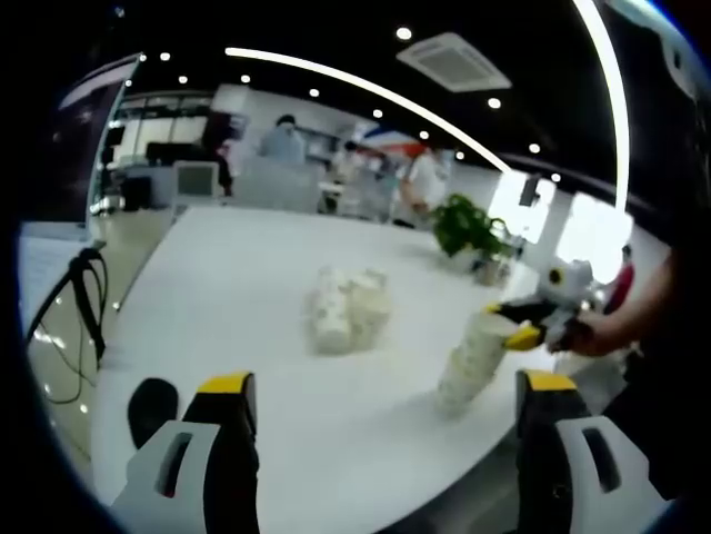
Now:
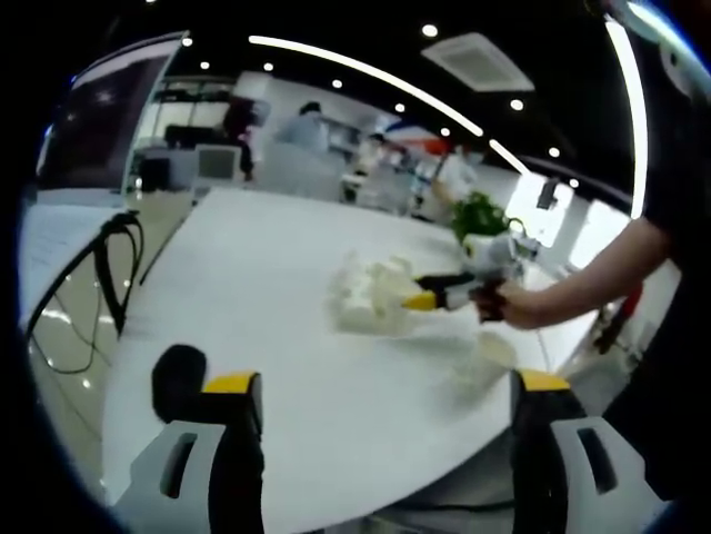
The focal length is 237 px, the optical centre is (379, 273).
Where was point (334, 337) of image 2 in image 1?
[310, 358]
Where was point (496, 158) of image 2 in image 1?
[476, 158]
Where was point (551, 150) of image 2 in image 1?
[531, 146]
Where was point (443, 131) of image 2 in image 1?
[422, 134]
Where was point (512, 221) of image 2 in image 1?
[494, 222]
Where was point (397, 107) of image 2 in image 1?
[374, 113]
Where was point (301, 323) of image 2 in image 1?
[276, 345]
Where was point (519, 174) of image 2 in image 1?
[500, 172]
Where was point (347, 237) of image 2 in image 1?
[324, 250]
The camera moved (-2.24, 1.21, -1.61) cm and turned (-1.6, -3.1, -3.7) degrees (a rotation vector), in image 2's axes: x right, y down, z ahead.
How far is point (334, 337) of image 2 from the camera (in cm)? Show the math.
Same point in image 1: (310, 358)
Lens distortion: too large to triangulate
Depth ≈ 34.0 cm
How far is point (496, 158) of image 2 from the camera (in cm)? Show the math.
Same point in image 1: (476, 158)
Lens distortion: too large to triangulate
Depth ≈ 551.2 cm
